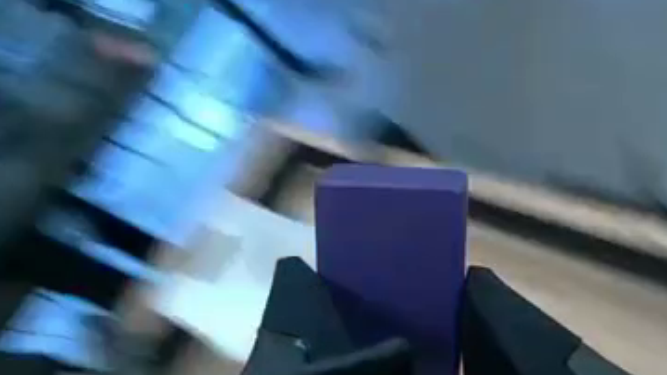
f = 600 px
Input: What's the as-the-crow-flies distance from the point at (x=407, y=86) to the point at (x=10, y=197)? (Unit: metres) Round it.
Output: About 1.49 metres.
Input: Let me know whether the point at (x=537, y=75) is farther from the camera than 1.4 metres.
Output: Yes.
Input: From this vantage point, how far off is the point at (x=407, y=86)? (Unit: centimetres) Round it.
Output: About 217 centimetres.
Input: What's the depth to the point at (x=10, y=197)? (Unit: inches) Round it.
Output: About 37 inches.
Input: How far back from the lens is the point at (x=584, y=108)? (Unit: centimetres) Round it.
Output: About 158 centimetres.
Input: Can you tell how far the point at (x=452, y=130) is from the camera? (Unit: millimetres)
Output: About 1893 millimetres.
